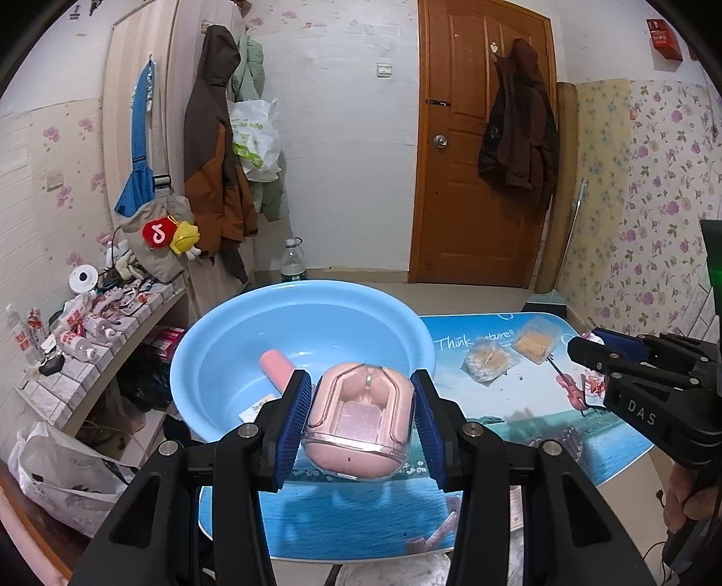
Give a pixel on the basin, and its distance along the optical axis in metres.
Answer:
(203,333), 0.276 metres

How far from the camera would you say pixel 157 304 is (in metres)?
0.779

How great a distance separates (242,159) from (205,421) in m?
1.055

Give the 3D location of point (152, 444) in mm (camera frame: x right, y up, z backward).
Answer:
(-731, -490, -679)

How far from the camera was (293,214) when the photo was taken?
1.568 meters

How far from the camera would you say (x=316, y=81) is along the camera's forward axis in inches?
44.93

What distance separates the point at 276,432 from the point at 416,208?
1.612 m

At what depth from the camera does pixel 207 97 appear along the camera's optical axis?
0.686 m

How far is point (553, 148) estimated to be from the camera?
3.546ft

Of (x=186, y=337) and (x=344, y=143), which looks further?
(x=344, y=143)

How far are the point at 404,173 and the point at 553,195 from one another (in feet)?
3.205

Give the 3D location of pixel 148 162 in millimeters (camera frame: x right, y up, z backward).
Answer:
(-749, 505, -671)

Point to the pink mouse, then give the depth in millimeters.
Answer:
(358, 426), 92 millimeters

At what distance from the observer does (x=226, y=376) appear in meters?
0.295

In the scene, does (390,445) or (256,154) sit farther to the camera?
(256,154)

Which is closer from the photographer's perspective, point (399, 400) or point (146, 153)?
point (399, 400)

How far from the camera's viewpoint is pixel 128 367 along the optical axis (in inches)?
29.02

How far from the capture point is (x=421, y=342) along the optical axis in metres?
0.256

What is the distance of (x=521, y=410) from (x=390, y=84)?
158.5 cm
